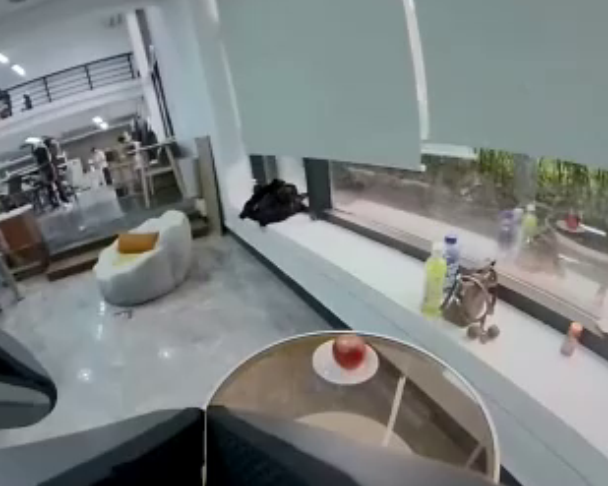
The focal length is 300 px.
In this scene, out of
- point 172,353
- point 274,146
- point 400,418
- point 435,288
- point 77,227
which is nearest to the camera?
point 400,418

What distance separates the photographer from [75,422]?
95.5 cm

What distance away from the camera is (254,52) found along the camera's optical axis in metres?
1.83

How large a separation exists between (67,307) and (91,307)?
0.832ft

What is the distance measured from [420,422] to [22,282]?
3.66 m

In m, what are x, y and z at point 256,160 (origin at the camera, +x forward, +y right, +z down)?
(2.605, -0.394, -0.739)

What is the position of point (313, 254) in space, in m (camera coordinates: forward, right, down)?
(1.550, 0.052, 0.059)

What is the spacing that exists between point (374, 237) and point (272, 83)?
1.13 meters

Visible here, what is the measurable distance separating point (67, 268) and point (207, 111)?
2122 mm

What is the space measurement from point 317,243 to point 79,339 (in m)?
1.63

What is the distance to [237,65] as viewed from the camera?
6.955ft

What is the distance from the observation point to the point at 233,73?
2.21 meters

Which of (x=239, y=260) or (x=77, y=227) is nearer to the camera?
(x=239, y=260)

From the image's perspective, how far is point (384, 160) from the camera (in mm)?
1266

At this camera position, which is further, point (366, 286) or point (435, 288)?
point (366, 286)

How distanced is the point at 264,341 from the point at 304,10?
1697mm

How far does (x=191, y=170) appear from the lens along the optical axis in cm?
347.1

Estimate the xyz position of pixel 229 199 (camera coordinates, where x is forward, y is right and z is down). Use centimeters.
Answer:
(267.2, -66.8, -40.6)

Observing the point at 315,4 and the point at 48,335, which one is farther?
the point at 48,335

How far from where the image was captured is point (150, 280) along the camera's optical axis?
186.9 centimetres

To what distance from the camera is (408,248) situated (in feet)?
4.64

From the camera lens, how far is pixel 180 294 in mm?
2004

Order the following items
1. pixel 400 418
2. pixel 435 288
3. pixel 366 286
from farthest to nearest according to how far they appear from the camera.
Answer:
1. pixel 366 286
2. pixel 435 288
3. pixel 400 418
